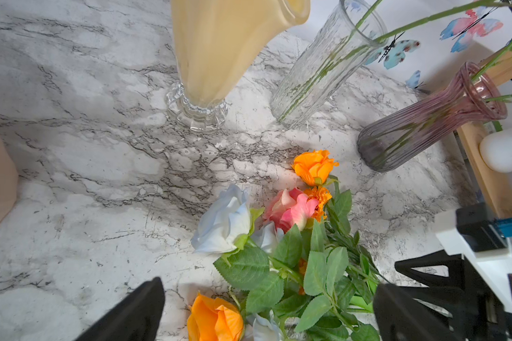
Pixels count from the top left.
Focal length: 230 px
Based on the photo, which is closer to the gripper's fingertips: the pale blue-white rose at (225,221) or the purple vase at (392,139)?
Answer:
the pale blue-white rose
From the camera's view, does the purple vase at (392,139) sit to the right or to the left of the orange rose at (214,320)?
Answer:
right
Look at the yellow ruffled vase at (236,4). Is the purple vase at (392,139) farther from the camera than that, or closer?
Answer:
farther
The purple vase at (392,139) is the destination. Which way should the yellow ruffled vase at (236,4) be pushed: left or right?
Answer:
right
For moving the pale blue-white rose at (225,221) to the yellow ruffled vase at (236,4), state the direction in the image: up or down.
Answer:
up
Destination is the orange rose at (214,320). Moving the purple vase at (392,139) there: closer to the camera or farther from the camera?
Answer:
closer
